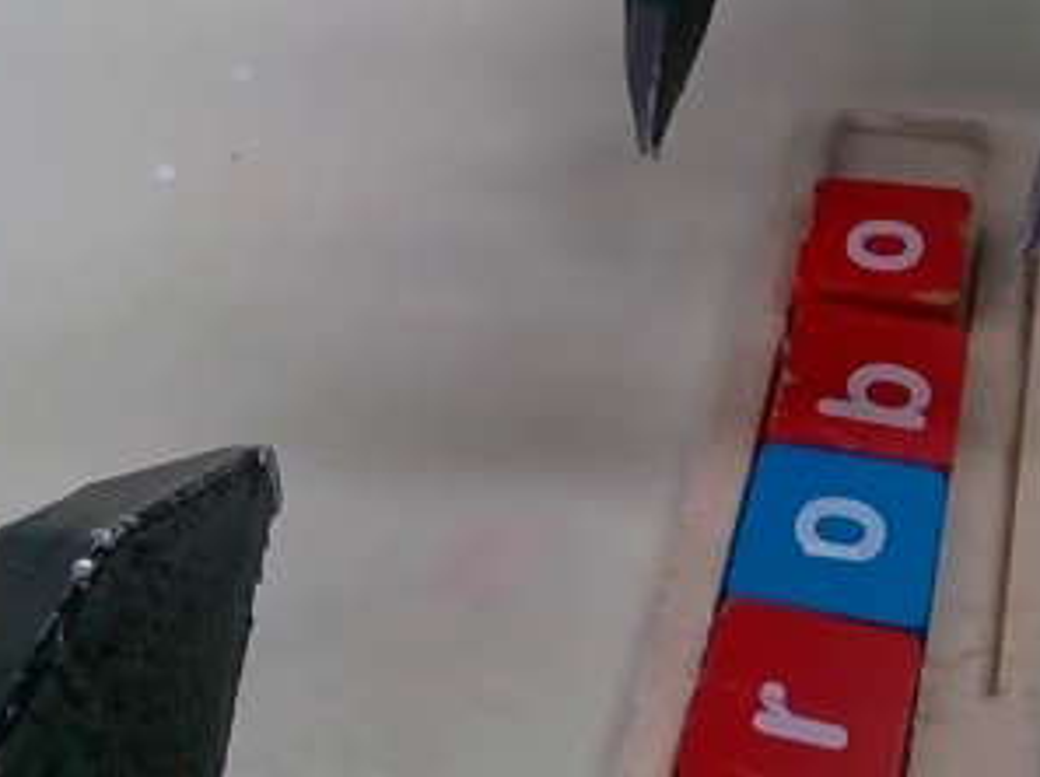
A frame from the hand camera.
Is the width of the blue block at (838, 537) over 0.05 m?
Options: No | Yes
No
Should the red block at (800, 722) go down or up in the frame in order to reach the blue block at (838, 537)?
Options: up | down
up
Which way sideways should the blue block at (838, 537) move so that it sits halfway across the photo horizontally?
Options: right | left
left
